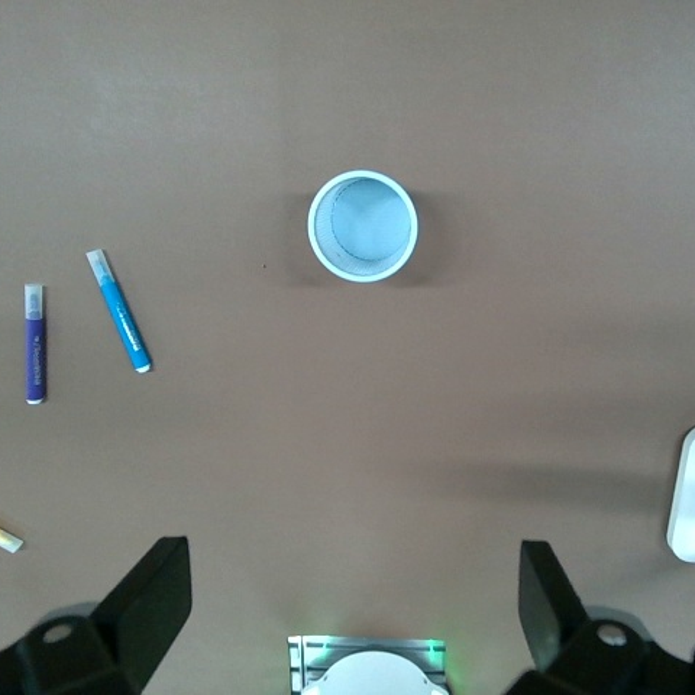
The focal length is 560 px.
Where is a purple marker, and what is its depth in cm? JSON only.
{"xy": [36, 377], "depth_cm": 59.9}
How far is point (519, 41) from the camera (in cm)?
50.3
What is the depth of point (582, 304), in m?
0.57
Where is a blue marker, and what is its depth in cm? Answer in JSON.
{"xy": [113, 297], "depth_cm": 57.3}
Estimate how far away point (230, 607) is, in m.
0.69
